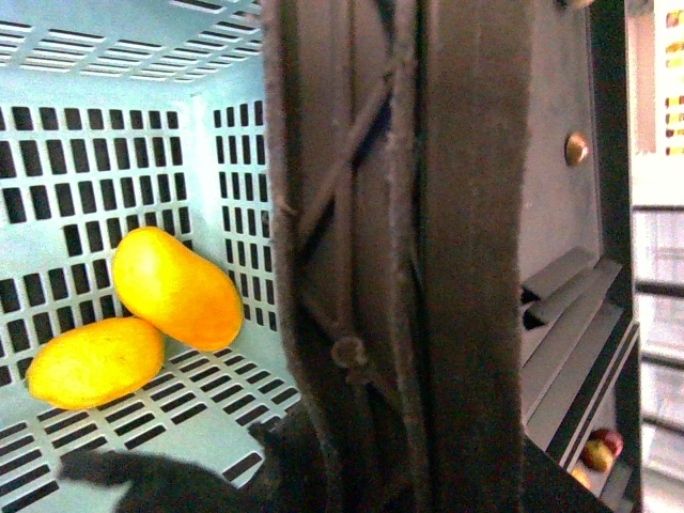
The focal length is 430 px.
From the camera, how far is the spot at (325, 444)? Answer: Approx. 0.076 metres.
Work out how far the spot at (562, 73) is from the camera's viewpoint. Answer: Approx. 0.929 metres.
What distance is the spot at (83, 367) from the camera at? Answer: Approx. 0.266 metres.
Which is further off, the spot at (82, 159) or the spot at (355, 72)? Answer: The spot at (82, 159).
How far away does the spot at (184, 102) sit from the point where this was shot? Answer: Approx. 0.321 metres.
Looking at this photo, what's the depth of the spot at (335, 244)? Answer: Approx. 0.077 metres.
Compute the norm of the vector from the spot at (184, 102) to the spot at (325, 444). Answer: Approx. 0.311 metres.
